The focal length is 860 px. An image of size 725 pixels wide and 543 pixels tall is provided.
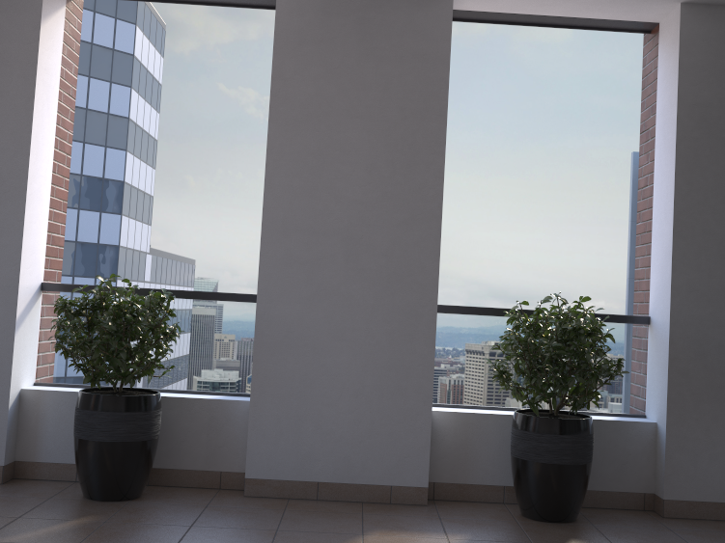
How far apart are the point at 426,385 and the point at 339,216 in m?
1.05

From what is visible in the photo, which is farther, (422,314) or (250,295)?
(250,295)

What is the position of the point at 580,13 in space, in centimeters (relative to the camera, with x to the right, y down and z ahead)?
(132, -155, 510)

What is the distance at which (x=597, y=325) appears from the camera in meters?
4.33

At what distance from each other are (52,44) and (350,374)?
2.58 meters

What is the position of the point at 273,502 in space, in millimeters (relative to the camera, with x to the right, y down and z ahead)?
(-470, 1230, 4592)

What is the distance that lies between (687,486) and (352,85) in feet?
9.52

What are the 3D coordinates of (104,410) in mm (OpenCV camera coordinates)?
(-1301, 701, 4382)

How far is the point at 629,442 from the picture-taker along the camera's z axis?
486 cm

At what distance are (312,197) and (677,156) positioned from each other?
2070 mm

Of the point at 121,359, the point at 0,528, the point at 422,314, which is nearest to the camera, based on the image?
the point at 0,528

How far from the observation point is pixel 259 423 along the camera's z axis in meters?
4.72

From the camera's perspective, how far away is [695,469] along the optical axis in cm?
470

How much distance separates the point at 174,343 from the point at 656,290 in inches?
112

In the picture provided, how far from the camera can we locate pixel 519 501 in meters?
4.55

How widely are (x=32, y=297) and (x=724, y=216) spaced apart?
3954 millimetres

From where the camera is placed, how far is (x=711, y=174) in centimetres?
477

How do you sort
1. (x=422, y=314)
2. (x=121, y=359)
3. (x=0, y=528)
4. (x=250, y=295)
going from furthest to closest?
(x=250, y=295)
(x=422, y=314)
(x=121, y=359)
(x=0, y=528)

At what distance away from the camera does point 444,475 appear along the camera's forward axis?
4852 mm

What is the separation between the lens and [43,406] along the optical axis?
16.0 ft

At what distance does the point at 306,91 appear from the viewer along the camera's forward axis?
189 inches

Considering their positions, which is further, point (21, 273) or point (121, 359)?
point (21, 273)

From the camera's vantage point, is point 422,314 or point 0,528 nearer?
point 0,528
